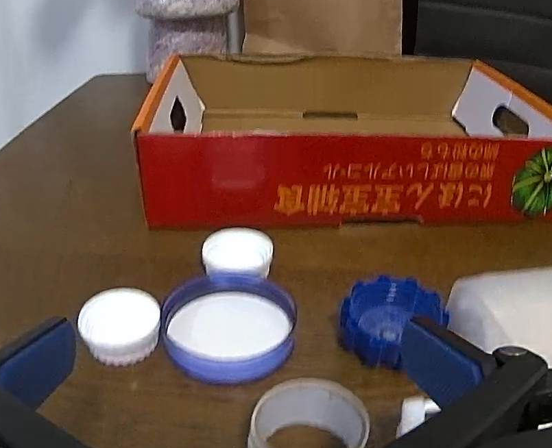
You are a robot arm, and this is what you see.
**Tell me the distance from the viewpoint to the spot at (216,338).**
25.2 centimeters

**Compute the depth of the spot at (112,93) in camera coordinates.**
61.5 centimeters

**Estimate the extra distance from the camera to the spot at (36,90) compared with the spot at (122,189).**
36.0 centimeters

